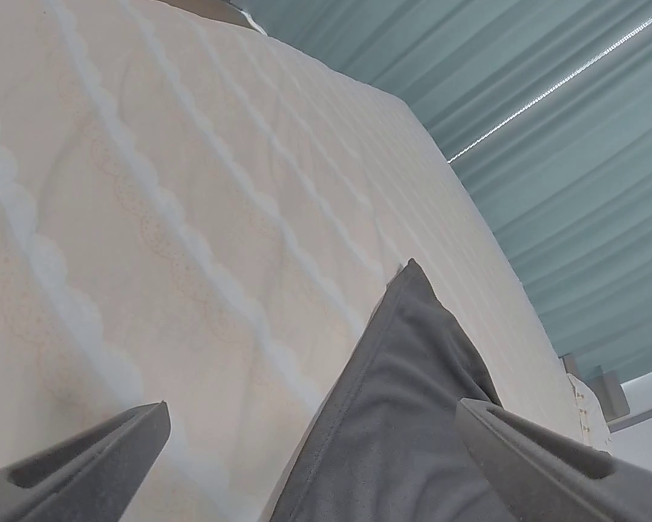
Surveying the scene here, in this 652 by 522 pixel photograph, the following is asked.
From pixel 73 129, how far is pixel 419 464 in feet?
1.051

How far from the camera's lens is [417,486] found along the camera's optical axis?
0.194 m

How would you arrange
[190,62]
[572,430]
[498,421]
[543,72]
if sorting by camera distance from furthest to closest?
[543,72], [572,430], [190,62], [498,421]

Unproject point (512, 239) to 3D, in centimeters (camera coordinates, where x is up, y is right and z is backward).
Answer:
(10.5, 93.4, -143.3)

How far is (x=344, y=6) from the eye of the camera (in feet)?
4.446

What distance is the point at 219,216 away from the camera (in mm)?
193

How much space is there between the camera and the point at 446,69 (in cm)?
127.8

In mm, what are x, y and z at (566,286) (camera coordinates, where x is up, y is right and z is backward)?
(-136, 1251, -1392)

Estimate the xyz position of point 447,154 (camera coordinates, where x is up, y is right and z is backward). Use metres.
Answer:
(0.514, 0.591, -1.424)

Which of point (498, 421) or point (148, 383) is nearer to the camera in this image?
point (498, 421)

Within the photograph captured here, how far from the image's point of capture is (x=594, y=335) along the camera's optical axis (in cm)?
140.9

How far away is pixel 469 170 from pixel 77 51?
1546 millimetres

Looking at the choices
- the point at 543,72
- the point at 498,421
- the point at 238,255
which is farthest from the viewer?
the point at 543,72

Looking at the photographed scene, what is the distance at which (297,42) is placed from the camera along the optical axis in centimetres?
153.7

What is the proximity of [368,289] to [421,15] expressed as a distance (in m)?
1.584

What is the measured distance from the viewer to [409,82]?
4.512ft

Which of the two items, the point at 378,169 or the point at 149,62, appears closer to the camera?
the point at 149,62

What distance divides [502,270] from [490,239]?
15.3 centimetres

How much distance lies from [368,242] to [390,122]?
0.554 metres

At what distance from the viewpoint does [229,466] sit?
4.89 inches

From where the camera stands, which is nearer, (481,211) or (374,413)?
(374,413)

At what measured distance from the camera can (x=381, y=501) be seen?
0.544ft
